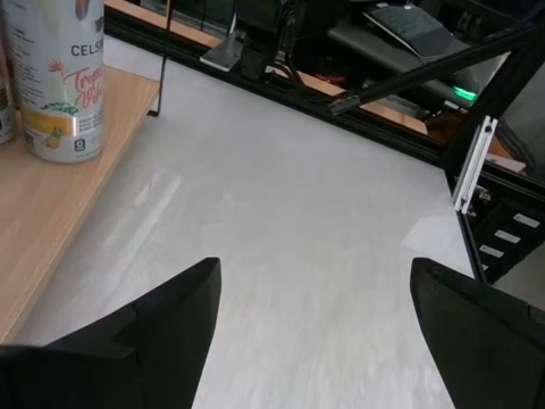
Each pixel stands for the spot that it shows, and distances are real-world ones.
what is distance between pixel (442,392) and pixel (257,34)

Straight line: 0.526 m.

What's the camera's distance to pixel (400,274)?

Looks like 0.389 m.

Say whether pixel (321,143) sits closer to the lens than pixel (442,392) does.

No.

